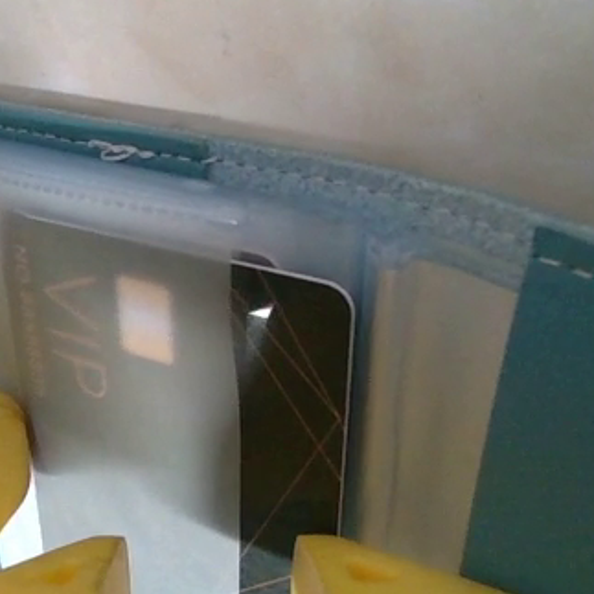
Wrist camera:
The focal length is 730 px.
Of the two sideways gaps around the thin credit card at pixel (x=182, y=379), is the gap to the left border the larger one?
No

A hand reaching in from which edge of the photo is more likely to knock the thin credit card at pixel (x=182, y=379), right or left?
Left

